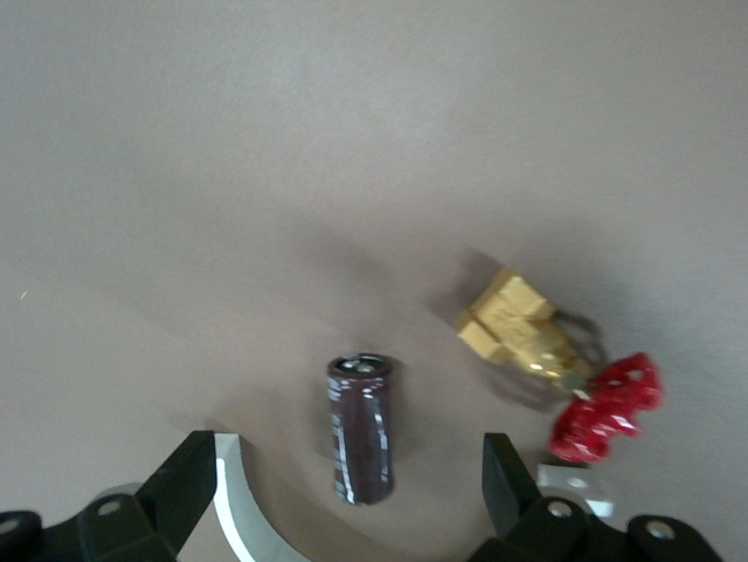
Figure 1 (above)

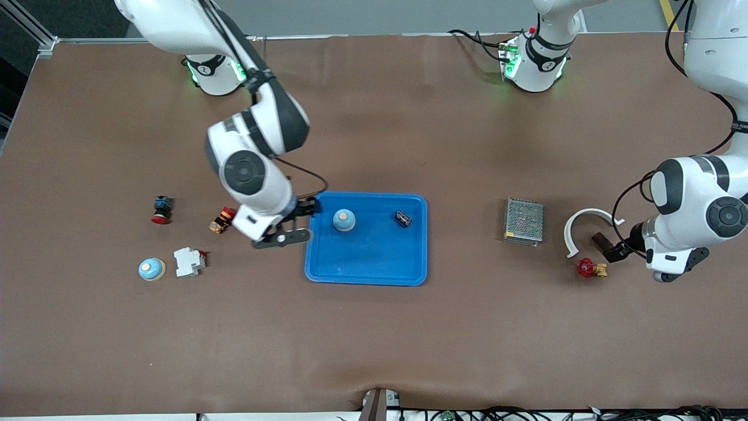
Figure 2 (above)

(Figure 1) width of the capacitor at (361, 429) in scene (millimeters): 26
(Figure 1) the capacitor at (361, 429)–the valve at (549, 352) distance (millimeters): 85
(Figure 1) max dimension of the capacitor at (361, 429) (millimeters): 66
